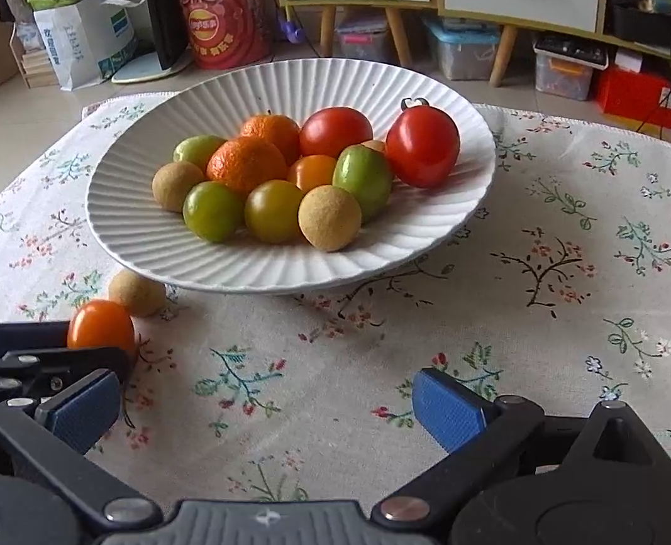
What's the distance from my viewpoint to point [90, 236]? Use centimetres. Roughly is fine.
Answer: 25 centimetres
Check whether the distance from the camera to point [216, 392] is below 10 centimetres. Write 1 for yes and 0 for no.
Answer: 0
Compare the depth of the plate located at [458, 214] and point [194, 20]; which is closer to the camera?
Answer: the plate located at [458, 214]
